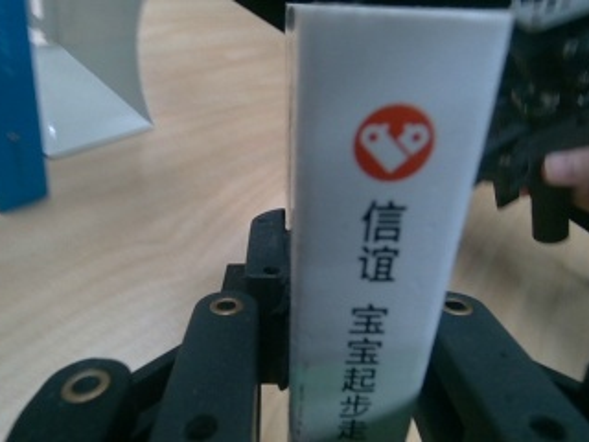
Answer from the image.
closer one (point (70, 297), point (67, 48)) = point (70, 297)
front-most of point (265, 76), point (527, 124) = point (527, 124)
point (337, 418) depth (metres) = 0.069
point (282, 35) camera range (metres) = 0.533
est. distance point (527, 124) to point (337, 418) (metres) = 0.231
point (91, 284) z distance from camera (metres) = 0.197
point (70, 297) to point (91, 284) dist (metres) = 0.011
